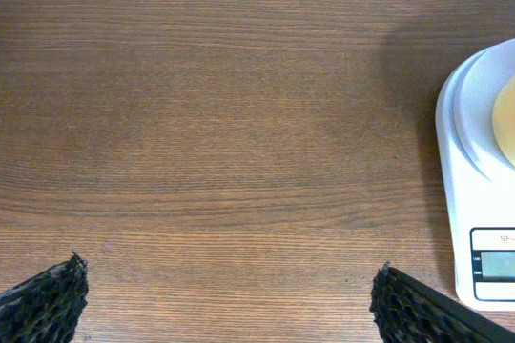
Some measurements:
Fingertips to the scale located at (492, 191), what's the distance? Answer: roughly 252 mm
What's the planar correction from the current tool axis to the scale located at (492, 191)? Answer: 204 mm to the right, 48 mm down
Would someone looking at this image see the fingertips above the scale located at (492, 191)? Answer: no
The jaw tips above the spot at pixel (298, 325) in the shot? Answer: yes
